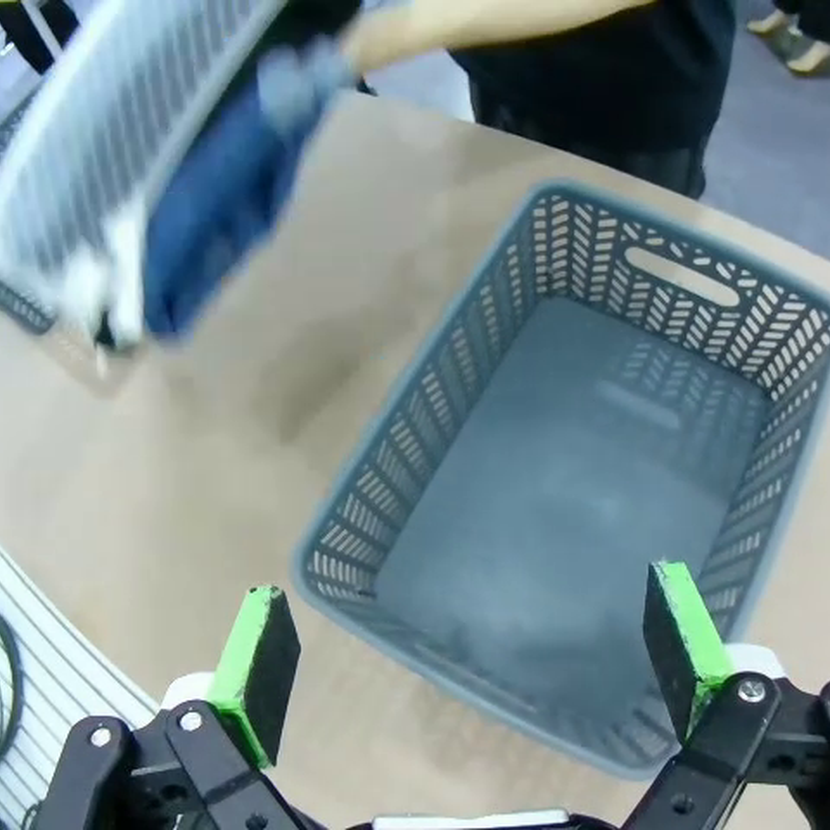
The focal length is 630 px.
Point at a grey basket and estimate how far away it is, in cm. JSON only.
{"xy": [595, 422], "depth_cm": 46.0}
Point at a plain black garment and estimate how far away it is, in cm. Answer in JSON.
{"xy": [630, 82], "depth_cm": 57.8}
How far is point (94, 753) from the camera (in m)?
0.07
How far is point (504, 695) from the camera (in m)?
0.34
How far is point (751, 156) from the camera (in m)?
1.69
